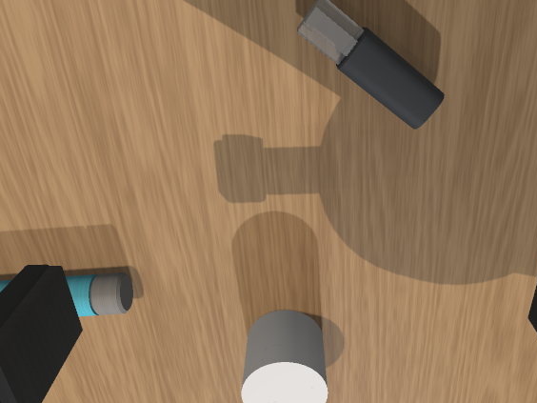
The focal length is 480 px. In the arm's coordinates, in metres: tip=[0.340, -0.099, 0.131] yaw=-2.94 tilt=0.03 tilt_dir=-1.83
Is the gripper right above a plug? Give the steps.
Plug: at (371, 64)
Where the gripper would land: (297, 144)
Error right in the image ≈ 0.022 m
Error up in the image ≈ 0.026 m
Image right, in the arm's axes = (cos(yaw), sin(yaw)) = (cos(-2.94), sin(-2.94)) = (-0.980, -0.200)
Image up, in the arm's axes = (-sin(yaw), cos(yaw)) = (0.200, -0.980)
Move = error right × image right + error up × image up = 0.022 × (-0.980, -0.200) + 0.026 × (0.200, -0.980) = (-0.016, -0.030) m
Goal = tip + move = (0.340, -0.099) + (-0.016, -0.030) = (0.324, -0.129) m
Length of the move = √((-0.016)² + (-0.030)²) = 0.034 m
Lined up (within 0.02 m)? 0.034 ≥ 0.02, so no
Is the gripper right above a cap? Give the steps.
Cap: at (285, 368)
Where the gripper would land: (297, 144)
Error right in the image ≈ -0.007 m
Error up in the image ≈ -0.070 m
Image right, in the arm's axes = (cos(yaw), sin(yaw)) = (cos(-2.94), sin(-2.94)) = (-0.980, -0.200)
Image up, in the arm's axes = (-sin(yaw), cos(yaw)) = (0.200, -0.980)
Move = error right × image right + error up × image up = -0.007 × (-0.980, -0.200) + (-0.070) × (0.200, -0.980) = (-0.007, 0.070) m
Goal = tip + move = (0.340, -0.099) + (-0.007, 0.070) = (0.333, -0.029) m
Length of the move = √((-0.007)² + 0.070²) = 0.070 m
Lined up (within 0.02 m)? 0.070 ≥ 0.02, so no
